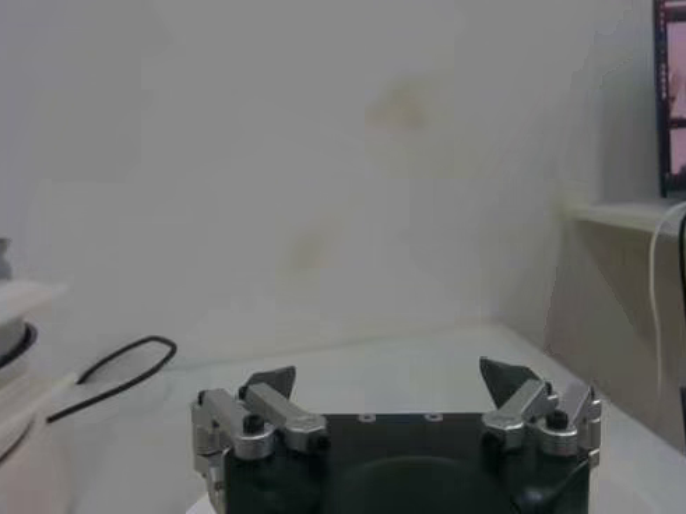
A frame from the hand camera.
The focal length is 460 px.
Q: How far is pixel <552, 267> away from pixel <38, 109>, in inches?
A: ~28.4 inches
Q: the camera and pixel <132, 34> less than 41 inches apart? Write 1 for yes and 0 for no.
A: 1
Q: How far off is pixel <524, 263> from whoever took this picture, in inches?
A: ~26.8 inches
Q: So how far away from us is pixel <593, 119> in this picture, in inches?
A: ~25.8 inches
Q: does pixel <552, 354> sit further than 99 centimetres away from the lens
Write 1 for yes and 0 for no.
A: 0
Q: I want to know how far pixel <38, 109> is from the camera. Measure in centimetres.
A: ~56.7 centimetres
